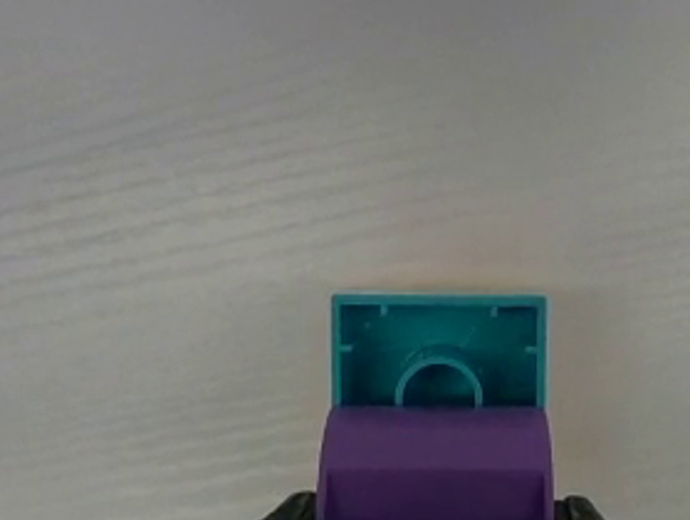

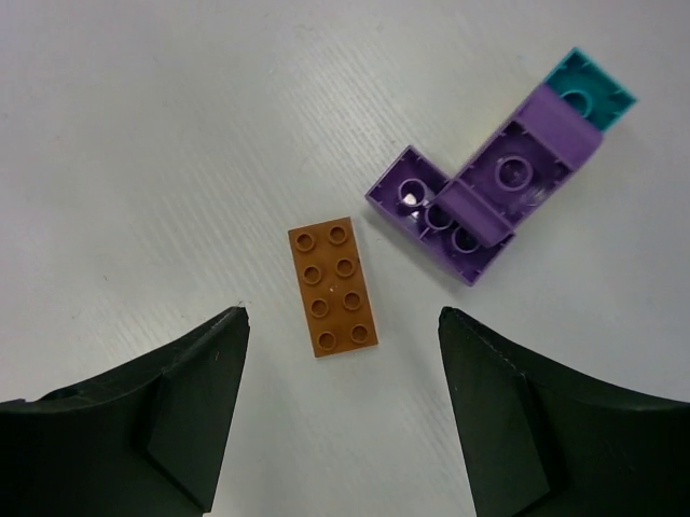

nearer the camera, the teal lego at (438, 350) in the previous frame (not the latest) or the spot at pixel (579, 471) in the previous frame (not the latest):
the teal lego at (438, 350) in the previous frame (not the latest)
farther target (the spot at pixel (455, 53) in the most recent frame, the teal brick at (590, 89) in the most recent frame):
the spot at pixel (455, 53) in the most recent frame
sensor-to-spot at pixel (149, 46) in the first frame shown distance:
18cm
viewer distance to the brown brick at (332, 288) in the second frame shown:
20cm
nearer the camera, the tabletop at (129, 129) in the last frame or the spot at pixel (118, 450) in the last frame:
the spot at pixel (118, 450) in the last frame
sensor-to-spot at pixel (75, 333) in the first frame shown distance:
19cm
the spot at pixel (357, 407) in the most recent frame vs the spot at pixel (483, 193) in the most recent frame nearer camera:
the spot at pixel (483, 193) in the most recent frame
